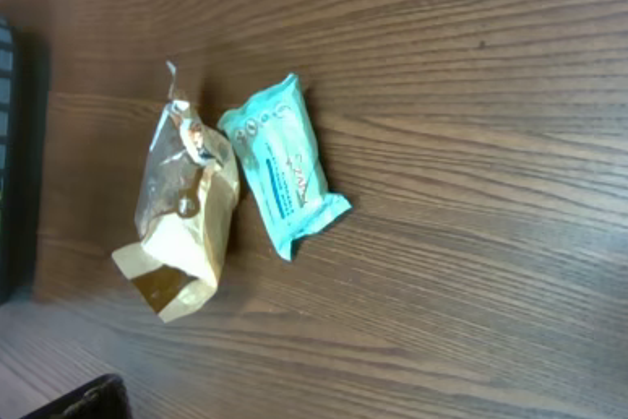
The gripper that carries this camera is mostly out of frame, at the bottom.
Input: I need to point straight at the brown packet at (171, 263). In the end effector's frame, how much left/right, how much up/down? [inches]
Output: Left: 6.7 in and down: 5.5 in
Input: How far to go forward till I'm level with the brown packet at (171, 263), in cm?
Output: ~29.0 cm
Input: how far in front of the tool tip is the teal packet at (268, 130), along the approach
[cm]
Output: ~32.3 cm
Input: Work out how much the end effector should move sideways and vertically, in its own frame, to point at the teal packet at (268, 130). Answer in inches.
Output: Left: 3.5 in and down: 1.6 in
